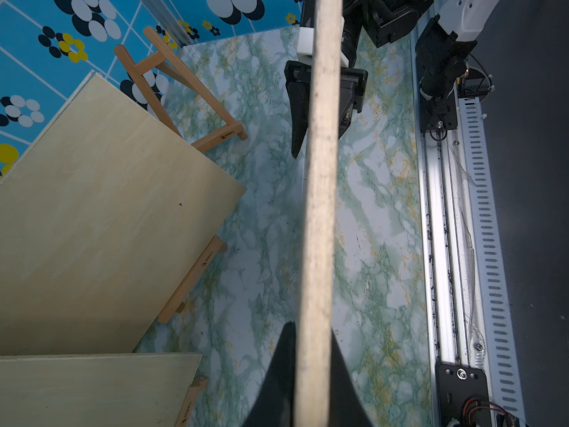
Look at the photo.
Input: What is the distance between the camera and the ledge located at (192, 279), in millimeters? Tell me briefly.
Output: The z-distance from the camera to the ledge located at (192, 279) is 540 millimeters.
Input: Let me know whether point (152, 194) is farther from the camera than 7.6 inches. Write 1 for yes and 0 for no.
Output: 1
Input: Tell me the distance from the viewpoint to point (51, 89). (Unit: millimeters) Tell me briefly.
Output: The estimated depth of point (51, 89) from the camera is 532 millimeters.
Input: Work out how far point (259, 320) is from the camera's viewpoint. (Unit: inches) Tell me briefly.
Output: From the viewpoint of this photo, point (259, 320) is 20.0 inches away.
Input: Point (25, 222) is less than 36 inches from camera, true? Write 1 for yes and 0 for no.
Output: 1
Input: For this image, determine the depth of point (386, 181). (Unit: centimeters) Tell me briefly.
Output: Point (386, 181) is at a depth of 48.5 centimeters.
